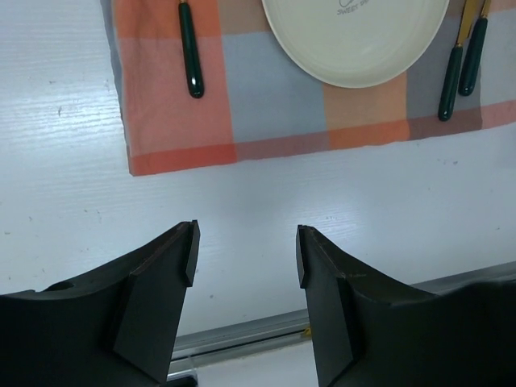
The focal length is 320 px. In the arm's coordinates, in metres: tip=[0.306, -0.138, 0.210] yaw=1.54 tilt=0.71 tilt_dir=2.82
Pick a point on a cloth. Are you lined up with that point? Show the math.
Cloth: pixel (262, 109)
Spot straight below the gripper: (209, 173)
Gap right in the image: about 0.055 m
Gap up in the image: about 0.067 m
Image right, in the arm's axes = (cos(yaw), sin(yaw)) = (cos(1.54), sin(1.54)) = (0.031, 1.000)
Image up, in the arm's axes = (-sin(yaw), cos(yaw)) = (-1.000, 0.031)
Move = gap right * image right + gap up * image up = 0.055 * (0.031, 1.000) + 0.067 * (-1.000, 0.031) = (-0.065, 0.057) m
Goal = tip + move = (0.306, -0.138) + (-0.065, 0.057) = (0.241, -0.081) m
Distance to move = sqrt((-0.065)^2 + 0.057^2) = 0.086 m
Lined up (within 0.02 m)? 0.086 >= 0.02, so no
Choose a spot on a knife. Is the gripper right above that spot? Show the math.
Knife: pixel (450, 86)
Spot straight below the gripper: (209, 173)
Gap right in the image: about 0.276 m
Gap up in the image: about 0.098 m
Image right, in the arm's axes = (cos(yaw), sin(yaw)) = (cos(1.54), sin(1.54)) = (0.031, 1.000)
Image up, in the arm's axes = (-sin(yaw), cos(yaw)) = (-1.000, 0.031)
Move = gap right * image right + gap up * image up = 0.276 * (0.031, 1.000) + 0.098 * (-1.000, 0.031) = (-0.089, 0.279) m
Goal = tip + move = (0.306, -0.138) + (-0.089, 0.279) = (0.217, 0.141) m
Distance to move = sqrt((-0.089)^2 + 0.279^2) = 0.293 m
Lined up (within 0.02 m)? 0.293 >= 0.02, so no
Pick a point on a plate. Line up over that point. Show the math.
Plate: pixel (351, 43)
Spot straight below the gripper: (209, 173)
Gap right in the image: about 0.149 m
Gap up in the image: about 0.135 m
Image right, in the arm's axes = (cos(yaw), sin(yaw)) = (cos(1.54), sin(1.54)) = (0.031, 1.000)
Image up, in the arm's axes = (-sin(yaw), cos(yaw)) = (-1.000, 0.031)
Move = gap right * image right + gap up * image up = 0.149 * (0.031, 1.000) + 0.135 * (-1.000, 0.031) = (-0.130, 0.153) m
Goal = tip + move = (0.306, -0.138) + (-0.130, 0.153) = (0.176, 0.015) m
Distance to move = sqrt((-0.130)^2 + 0.153^2) = 0.201 m
Lined up already (within 0.02 m)? 0.201 >= 0.02, so no
